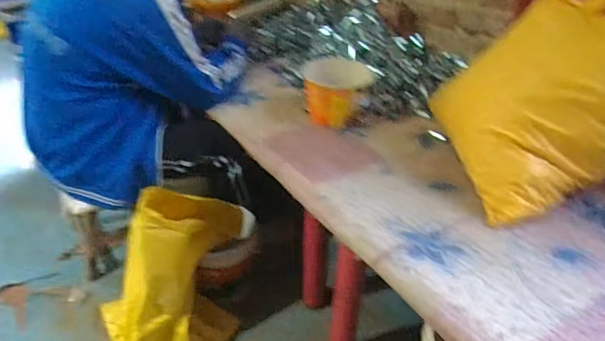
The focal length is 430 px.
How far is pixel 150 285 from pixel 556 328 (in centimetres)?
74.1

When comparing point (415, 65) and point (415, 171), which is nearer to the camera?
point (415, 171)

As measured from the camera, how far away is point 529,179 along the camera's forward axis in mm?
664

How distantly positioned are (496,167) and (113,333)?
94.1cm

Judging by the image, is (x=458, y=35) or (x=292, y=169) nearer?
(x=292, y=169)

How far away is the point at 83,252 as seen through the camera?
1242mm

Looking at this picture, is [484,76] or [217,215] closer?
[484,76]

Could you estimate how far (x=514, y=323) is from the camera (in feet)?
1.656

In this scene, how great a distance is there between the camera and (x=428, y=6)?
3.817 feet

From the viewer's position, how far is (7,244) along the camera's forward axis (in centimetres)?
124.3

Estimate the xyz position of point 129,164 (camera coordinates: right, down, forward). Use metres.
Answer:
(-0.418, -0.014, 1.011)

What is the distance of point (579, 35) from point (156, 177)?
0.878m

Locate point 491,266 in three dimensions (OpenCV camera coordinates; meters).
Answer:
(0.260, 0.132, 0.595)

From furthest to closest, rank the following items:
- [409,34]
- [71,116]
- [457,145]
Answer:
[409,34] → [71,116] → [457,145]

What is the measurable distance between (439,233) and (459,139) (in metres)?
0.195

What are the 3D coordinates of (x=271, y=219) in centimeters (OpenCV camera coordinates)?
(-10.0, 15.8, 135.9)

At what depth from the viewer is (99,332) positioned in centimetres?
103.9

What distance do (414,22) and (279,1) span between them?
541 mm

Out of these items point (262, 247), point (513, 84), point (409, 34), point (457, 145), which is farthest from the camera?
point (262, 247)

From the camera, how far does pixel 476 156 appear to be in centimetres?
70.2

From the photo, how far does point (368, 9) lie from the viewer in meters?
1.258

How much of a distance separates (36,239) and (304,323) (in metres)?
0.851

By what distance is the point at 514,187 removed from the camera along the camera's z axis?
0.662 meters
